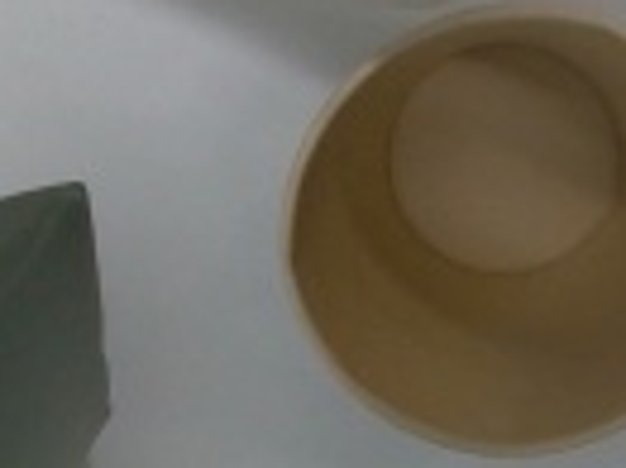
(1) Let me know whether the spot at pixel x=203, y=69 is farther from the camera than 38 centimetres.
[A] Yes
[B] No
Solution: B
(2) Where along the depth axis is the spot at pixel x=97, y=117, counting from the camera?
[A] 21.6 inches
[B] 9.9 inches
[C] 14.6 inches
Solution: B
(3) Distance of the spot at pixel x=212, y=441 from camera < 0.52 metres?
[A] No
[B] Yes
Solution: B
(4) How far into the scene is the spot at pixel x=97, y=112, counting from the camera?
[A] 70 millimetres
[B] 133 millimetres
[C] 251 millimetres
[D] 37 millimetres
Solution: C
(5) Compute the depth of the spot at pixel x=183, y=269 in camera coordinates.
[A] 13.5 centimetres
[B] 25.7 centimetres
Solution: B
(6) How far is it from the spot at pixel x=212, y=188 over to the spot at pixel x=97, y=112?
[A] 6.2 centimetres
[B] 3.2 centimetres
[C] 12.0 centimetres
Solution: B
